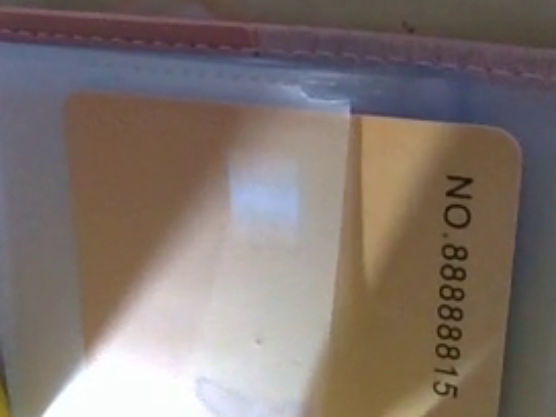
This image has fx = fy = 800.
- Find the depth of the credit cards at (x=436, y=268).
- 9 centimetres.
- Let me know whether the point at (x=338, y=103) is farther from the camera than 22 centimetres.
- No.
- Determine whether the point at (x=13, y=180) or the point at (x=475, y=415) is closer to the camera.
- The point at (x=475, y=415).
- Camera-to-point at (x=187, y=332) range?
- 11 centimetres.
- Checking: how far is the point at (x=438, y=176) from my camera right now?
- 9 centimetres.
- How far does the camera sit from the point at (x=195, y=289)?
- 10 centimetres.
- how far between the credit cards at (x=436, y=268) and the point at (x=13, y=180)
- 6 centimetres.
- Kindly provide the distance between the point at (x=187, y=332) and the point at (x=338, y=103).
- 4 centimetres.
